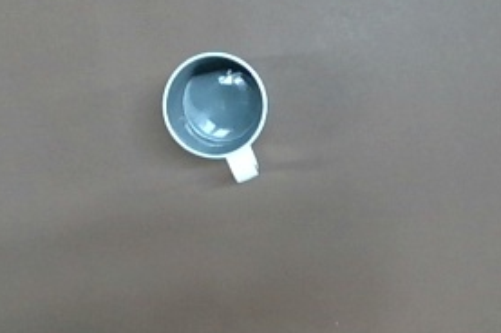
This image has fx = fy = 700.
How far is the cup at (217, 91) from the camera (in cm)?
59.4
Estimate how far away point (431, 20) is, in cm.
62.2
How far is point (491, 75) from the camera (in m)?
0.627
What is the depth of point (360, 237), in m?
0.650
